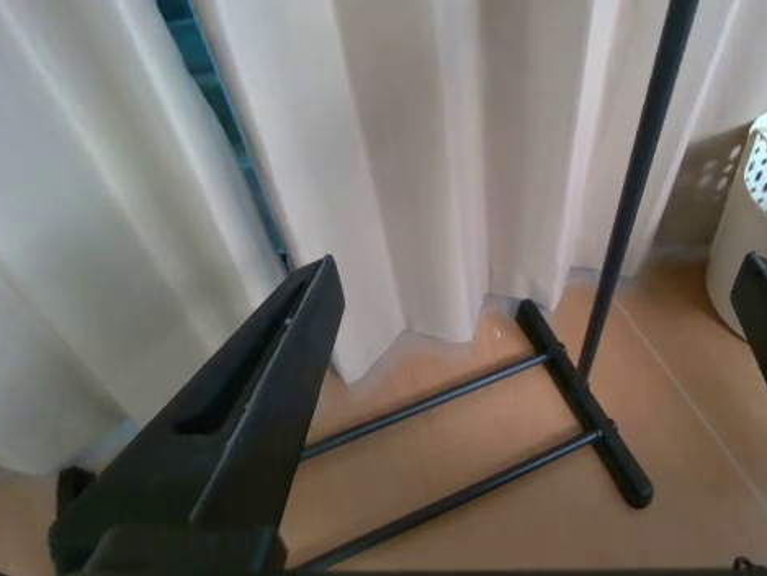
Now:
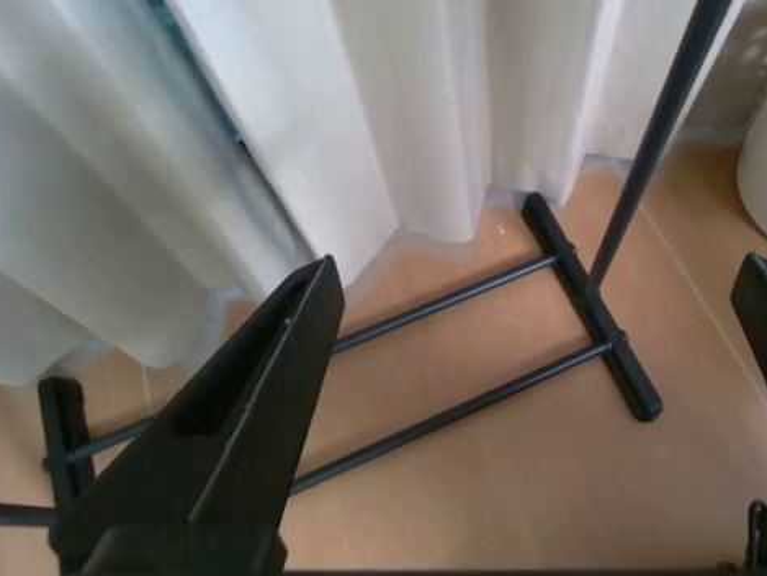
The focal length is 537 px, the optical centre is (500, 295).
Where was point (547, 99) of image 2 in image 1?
[534, 215]
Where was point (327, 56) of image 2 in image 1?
[358, 178]
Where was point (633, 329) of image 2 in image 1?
[621, 418]
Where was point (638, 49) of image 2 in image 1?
[608, 178]
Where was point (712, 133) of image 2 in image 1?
[681, 250]
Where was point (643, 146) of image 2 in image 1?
[611, 242]
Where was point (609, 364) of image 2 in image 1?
[600, 451]
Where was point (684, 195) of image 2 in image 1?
[660, 301]
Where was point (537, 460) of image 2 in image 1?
[535, 545]
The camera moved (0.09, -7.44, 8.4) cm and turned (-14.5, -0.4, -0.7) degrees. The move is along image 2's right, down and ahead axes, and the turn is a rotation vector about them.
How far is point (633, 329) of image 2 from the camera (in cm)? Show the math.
Same point in image 1: (621, 418)
Lens distortion: small
Without the rotation = (621, 418) rotated by (14.5, 0.4, 0.7) degrees = (621, 282)
Parallax in y = 282 - 329 = -47 px
Pixels from centre = 282 - 295 = -13 px
Depth = (focal length · move down - pixels from centre · move ahead) / parallax = (537 · (-7.44) - (-13) · 8.4) / (-47) = (-3995.28 - (-109.2)) / (-47) = -3886.08 / (-47) = 82.7 cm
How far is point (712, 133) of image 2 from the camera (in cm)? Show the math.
Same point in image 1: (681, 250)
Lens distortion: small
Without the rotation = (681, 250) rotated by (14.5, 0.4, 0.7) degrees = (697, 109)
Parallax in y = 109 - 133 = -24 px
Pixels from centre = 109 - 295 = -186 px
Depth = (focal length · move down - pixels from centre · move ahead) / parallax = (537 · (-7.44) - (-186) · 8.4) / (-24) = (-3995.28 - (-1562.4)) / (-24) = -2432.88 / (-24) = 101.4 cm
